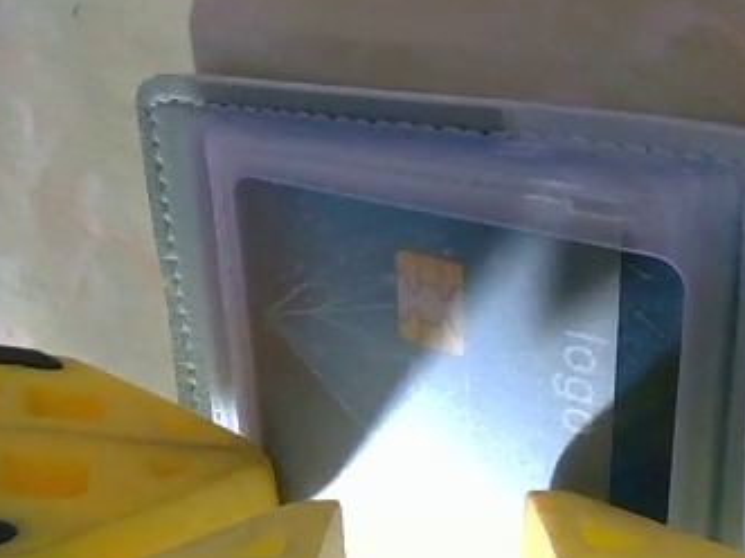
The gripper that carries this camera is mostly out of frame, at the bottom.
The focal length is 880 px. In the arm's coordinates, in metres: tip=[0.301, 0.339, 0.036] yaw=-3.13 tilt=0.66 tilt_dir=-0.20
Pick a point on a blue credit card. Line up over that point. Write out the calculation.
Blue credit card: at (469, 329)
Spot straight below the gripper: (472, 503)
Error right in the picture ≈ 0.000 m
Error up in the picture ≈ 0.022 m
Picture right, in the arm's axes = (cos(yaw), sin(yaw)) = (cos(-3.13), sin(-3.13)) = (-1.000, -0.012)
Picture up, in the arm's axes = (-sin(yaw), cos(yaw)) = (0.012, -1.000)
Move = error right * picture right + error up * picture up = 0.000 * (-1.000, -0.012) + 0.022 * (0.012, -1.000) = (0.000, -0.022) m
Goal = tip + move = (0.301, 0.339) + (0.000, -0.022) = (0.301, 0.317) m
Distance to move = sqrt(0.000^2 + (-0.022)^2) = 0.022 m
Lined up before the move (within 0.02 m)? 0.022 >= 0.02, so no
